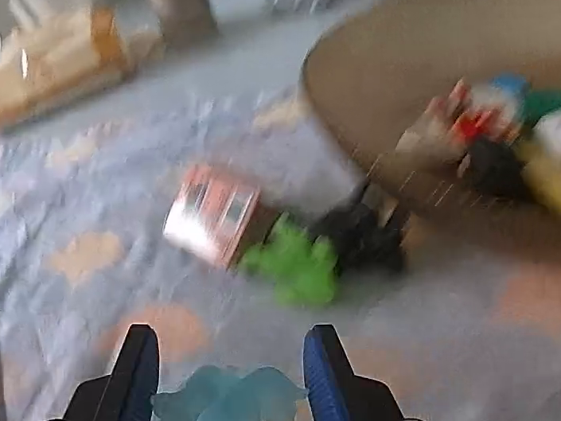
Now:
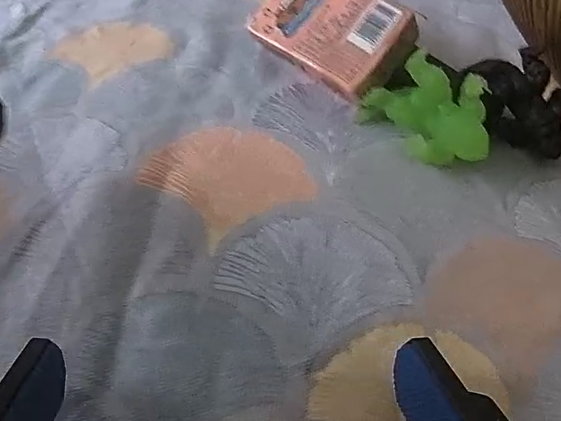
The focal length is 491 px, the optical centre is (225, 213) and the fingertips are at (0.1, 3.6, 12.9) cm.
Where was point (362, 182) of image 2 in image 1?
[240, 329]
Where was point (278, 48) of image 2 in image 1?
[185, 240]
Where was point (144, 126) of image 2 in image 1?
[102, 313]
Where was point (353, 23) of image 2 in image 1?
[223, 211]
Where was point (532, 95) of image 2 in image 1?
[371, 226]
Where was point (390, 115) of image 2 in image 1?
[264, 272]
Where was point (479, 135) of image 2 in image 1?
[326, 279]
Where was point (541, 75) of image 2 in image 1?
[374, 204]
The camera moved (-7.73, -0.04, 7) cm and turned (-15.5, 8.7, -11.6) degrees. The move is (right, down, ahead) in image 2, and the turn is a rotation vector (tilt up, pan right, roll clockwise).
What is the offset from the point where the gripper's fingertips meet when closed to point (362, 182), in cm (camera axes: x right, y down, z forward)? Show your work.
Match in image 1: (240, 329)
Lens distortion: small
With the camera's turn undone = (240, 329) rotated by (15.5, -8.7, 11.6) degrees = (156, 188)
Parallax in x = 156 − 362 = -206 px
Pixels from centre = 156 − 225 = -69 px
Depth = (focal length × move right − pixels from centre × move ahead) / parallax = (491 × (-7.73) − (-69) × 7) / (-206) = (-3795.43 − (-483)) / (-206) = -3312.43 / (-206) = 16.1 cm
Right of the camera = (x − centre x) × depth / focal length = (362 − 225) × 16.1 / 491 = 4.5 cm
Down from the camera = (y − centre y) × depth / focal length = (182 − 213) × 16.1 / 491 = -1.0 cm
Offset = (right, down, depth) − fingertips = (4.5, -1.0, 16.1) − (0.1, 3.6, 12.9) = (4.4, -4.6, 3.2) cm
Would closing now pinch that exact spot? no
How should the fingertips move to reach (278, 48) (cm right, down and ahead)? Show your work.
Match in image 1: (185, 240)
Lens distortion: small
With the camera's turn undone = (185, 240) rotated by (15.5, -8.7, 11.6) degrees = (116, 88)
Parallax in x = 116 − 278 = -162 px
Pixels from centre = 116 − 225 = -109 px
Depth = (focal length × move right − pixels from centre × move ahead) / parallax = (491 × (-7.73) − (-109) × 7) / (-162) = (-3795.43 − (-763)) / (-162) = -3032.43 / (-162) = 18.7 cm
Right of the camera ≈ 2.1 cm
Down from the camera ≈ -6.6 cm
Offset = (right, down, depth) − fingertips = (2.1, -6.6, 18.7) − (0.1, 3.6, 12.9) = (2.0, -10.2, 5.8) cm
Would closing now pinch that exact spot? no
